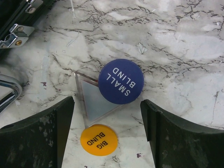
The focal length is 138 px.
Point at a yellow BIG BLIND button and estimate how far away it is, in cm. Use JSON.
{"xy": [98, 140], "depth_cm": 17.7}
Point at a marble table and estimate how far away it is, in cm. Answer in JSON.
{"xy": [182, 42], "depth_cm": 13.4}
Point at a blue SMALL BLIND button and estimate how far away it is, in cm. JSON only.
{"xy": [120, 81], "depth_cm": 14.2}
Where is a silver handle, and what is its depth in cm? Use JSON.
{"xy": [7, 92], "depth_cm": 16.2}
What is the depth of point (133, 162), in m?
0.192
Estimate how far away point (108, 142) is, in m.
0.177
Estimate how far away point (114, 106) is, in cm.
15.9
